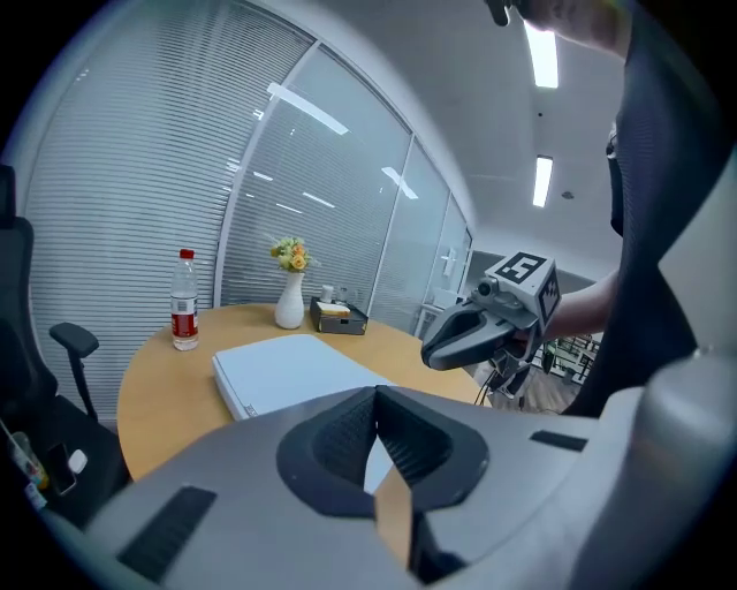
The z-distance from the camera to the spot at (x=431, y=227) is 1.9 metres.
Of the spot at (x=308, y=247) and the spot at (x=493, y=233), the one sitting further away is the spot at (x=493, y=233).
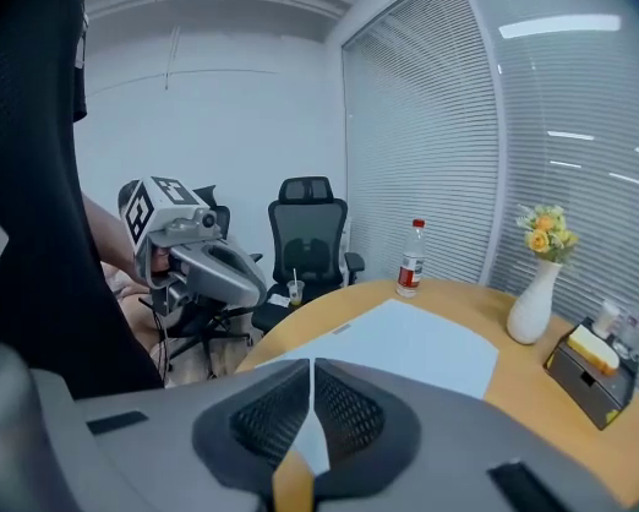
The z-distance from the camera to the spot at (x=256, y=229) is 1.5 metres.
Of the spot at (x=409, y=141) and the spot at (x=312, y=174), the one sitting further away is the spot at (x=312, y=174).
